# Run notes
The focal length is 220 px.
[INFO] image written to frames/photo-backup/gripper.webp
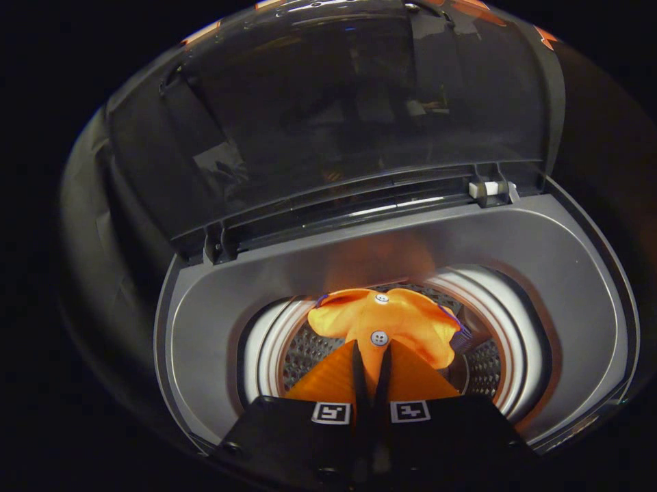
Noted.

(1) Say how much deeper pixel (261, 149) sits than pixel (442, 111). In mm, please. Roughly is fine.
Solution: about 32 millimeters
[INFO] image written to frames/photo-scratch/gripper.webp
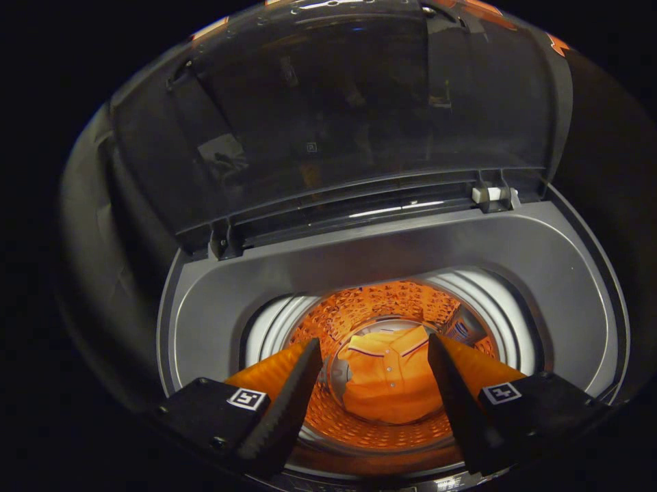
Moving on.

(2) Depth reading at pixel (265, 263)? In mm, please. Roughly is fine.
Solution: about 165 millimeters
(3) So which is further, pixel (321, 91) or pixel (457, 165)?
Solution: pixel (457, 165)
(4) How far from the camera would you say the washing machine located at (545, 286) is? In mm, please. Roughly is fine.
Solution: about 100 millimeters
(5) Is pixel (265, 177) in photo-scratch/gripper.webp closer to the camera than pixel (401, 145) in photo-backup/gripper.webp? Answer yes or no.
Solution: no
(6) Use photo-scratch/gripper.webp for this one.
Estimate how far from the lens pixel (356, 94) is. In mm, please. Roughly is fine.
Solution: about 104 millimeters
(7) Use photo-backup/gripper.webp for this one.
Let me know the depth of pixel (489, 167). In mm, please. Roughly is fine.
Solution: about 120 millimeters
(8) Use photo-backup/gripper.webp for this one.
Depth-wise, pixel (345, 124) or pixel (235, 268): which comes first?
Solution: pixel (345, 124)
